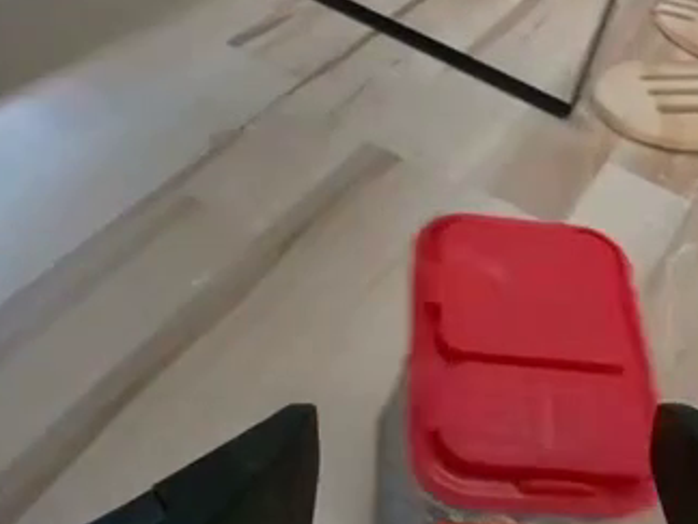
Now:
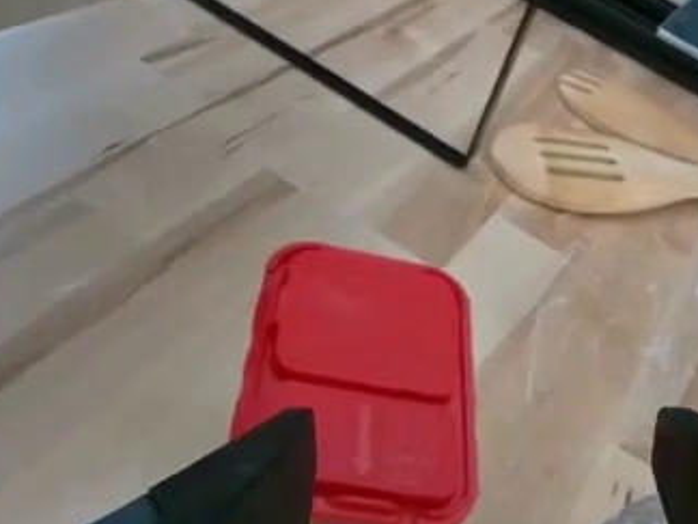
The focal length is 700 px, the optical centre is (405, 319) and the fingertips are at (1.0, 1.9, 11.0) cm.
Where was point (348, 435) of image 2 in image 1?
[528, 415]
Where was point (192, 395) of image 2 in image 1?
[332, 383]
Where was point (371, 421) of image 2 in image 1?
[550, 398]
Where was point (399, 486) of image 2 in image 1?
[587, 465]
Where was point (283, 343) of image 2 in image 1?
[447, 324]
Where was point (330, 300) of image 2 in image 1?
[488, 274]
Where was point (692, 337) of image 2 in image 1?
out of view
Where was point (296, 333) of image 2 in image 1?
[459, 312]
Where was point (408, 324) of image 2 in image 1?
[572, 291]
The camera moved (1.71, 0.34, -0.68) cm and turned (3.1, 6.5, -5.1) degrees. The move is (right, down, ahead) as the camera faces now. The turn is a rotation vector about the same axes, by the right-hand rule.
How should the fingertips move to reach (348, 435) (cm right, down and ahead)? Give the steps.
Same point in image 1: (528, 415)
Lens distortion: small
Without the rotation = (528, 415) rotated by (-3.1, -6.5, 5.1) degrees = (438, 459)
Shift in x = 438 - 348 = 90 px
Pixels from centre = 438 - 405 = 33 px
Depth = (focal length * move right - pixels from centre * move ahead) / shift = (700 * 1.71 - 33 * (-0.68)) / 90 = (1197 - (-22.44)) / 90 = 1219.44 / 90 = 13.5 cm
Right of the camera = (x - centre x) * depth / focal length = (348 - 405) * 13.5 / 700 = -1.1 cm
Down from the camera = (y - centre y) * depth / focal length = (435 - 319) * 13.5 / 700 = 2.2 cm
From the fingertips = (right, down, depth) - fingertips = (-1.1, 2.2, 13.5) - (1.0, 1.9, 11.0) = (-2.1, 0.3, 2.5) cm
Between the fingers? no
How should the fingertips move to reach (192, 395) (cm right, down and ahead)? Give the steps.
Same point in image 1: (332, 383)
Lens distortion: small
Without the rotation = (332, 383) rotated by (-3.1, -6.5, 5.1) degrees = (242, 412)
Shift in x = 242 - 192 = 50 px
Pixels from centre = 242 - 405 = -163 px
Depth = (focal length * move right - pixels from centre * move ahead) / shift = (700 * 1.71 - (-163) * (-0.68)) / 50 = (1197 - 110.84) / 50 = 1086.16 / 50 = 21.7 cm
Right of the camera = (x - centre x) * depth / focal length = (192 - 405) * 21.7 / 700 = -6.6 cm
Down from the camera = (y - centre y) * depth / focal length = (395 - 319) * 21.7 / 700 = 2.4 cm
From the fingertips = (right, down, depth) - fingertips = (-6.6, 2.4, 21.7) - (1.0, 1.9, 11.0) = (-7.6, 0.5, 10.7) cm
Between the fingers? no
